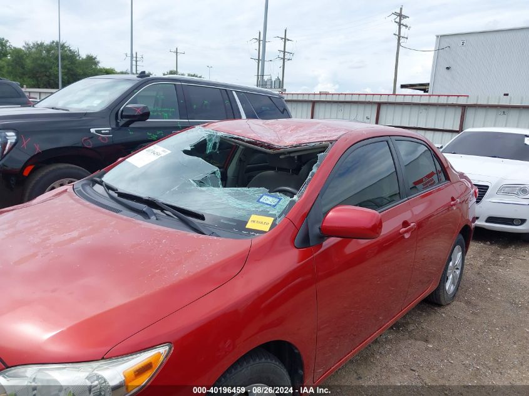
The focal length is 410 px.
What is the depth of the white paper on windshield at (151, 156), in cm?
285.7
